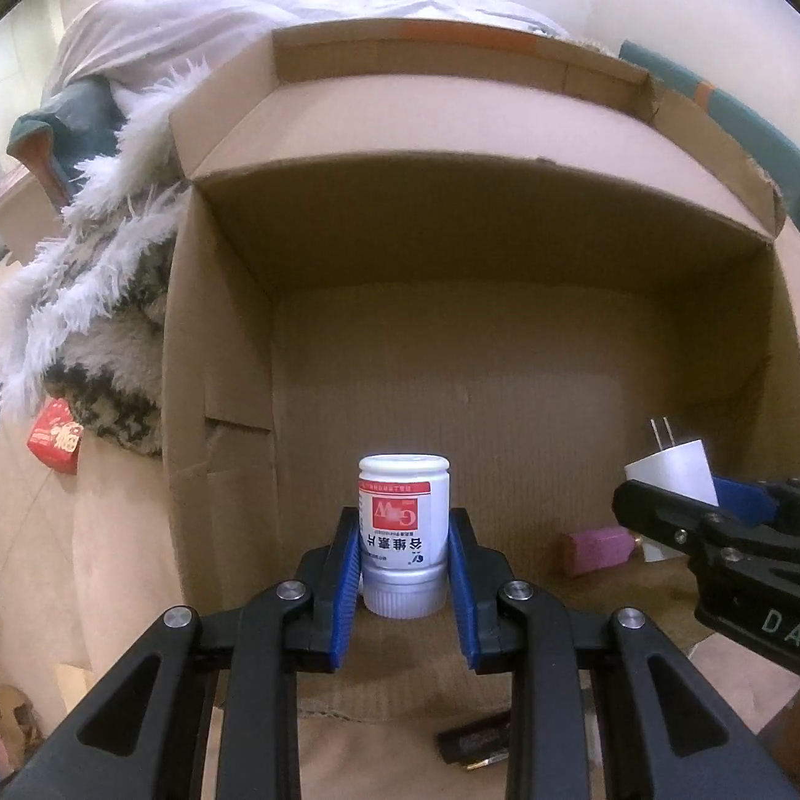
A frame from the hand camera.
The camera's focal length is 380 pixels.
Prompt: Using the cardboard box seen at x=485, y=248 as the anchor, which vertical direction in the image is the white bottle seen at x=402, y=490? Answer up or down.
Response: down

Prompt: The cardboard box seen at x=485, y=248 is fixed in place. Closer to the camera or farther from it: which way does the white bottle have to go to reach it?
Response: farther

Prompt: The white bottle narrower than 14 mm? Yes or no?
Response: no

